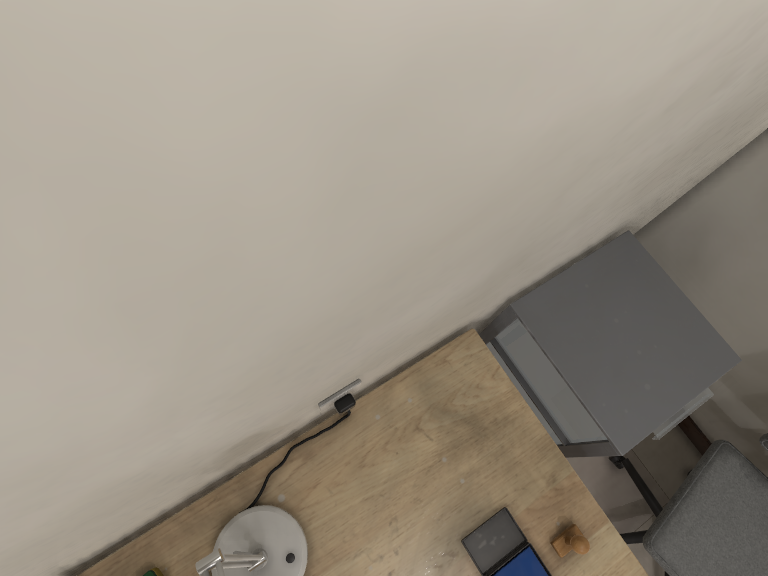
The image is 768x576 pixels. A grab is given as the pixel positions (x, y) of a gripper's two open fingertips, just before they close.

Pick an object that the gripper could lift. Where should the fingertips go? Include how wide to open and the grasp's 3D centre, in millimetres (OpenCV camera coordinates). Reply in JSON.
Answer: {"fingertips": [[573, 558], [577, 528]], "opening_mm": 51, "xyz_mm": [353, 471, 853]}

